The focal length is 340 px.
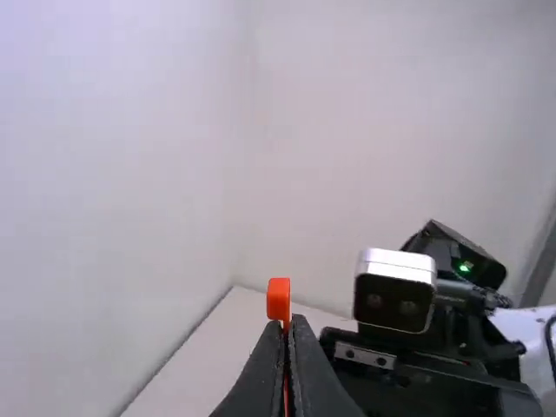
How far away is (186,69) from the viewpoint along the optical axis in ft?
2.058

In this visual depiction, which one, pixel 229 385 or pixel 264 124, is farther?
pixel 264 124

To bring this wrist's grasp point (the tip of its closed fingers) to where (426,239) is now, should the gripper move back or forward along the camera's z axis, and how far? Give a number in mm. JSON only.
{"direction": "forward", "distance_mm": 179}

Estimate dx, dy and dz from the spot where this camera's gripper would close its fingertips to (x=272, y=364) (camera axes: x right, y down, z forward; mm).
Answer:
(-3, -4, -28)

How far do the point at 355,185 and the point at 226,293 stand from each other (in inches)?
20.09

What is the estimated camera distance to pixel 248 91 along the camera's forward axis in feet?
2.985

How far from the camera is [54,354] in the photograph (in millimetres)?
462

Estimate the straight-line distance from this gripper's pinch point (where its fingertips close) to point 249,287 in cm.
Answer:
101.6

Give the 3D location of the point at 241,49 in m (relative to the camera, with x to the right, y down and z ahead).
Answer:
(-0.108, -0.395, 0.818)

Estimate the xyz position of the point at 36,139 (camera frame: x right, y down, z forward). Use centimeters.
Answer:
(-28.6, -8.3, 38.5)

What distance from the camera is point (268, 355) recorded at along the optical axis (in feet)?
0.228

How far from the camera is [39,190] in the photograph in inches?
15.78

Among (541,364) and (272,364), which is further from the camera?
(541,364)

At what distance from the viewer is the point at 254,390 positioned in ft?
0.191

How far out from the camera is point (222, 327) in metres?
0.890

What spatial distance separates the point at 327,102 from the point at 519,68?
0.425 metres

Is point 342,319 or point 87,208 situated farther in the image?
point 342,319

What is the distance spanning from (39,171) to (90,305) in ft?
0.729

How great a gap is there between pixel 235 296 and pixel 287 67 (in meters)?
0.671

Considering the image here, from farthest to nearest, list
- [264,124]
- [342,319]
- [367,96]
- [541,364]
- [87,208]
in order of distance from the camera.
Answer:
[342,319] → [264,124] → [367,96] → [87,208] → [541,364]

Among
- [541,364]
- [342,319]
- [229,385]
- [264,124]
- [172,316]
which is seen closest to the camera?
[541,364]

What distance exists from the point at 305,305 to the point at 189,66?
2.418 ft

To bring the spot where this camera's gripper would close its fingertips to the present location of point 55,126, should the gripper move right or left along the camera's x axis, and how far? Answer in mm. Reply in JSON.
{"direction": "left", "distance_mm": 278}

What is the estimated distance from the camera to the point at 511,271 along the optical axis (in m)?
0.854

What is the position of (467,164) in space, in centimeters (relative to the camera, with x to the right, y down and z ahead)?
(44.1, -11.4, 81.6)

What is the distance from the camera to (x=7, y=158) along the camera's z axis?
1.179 feet

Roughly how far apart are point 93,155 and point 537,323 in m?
0.543
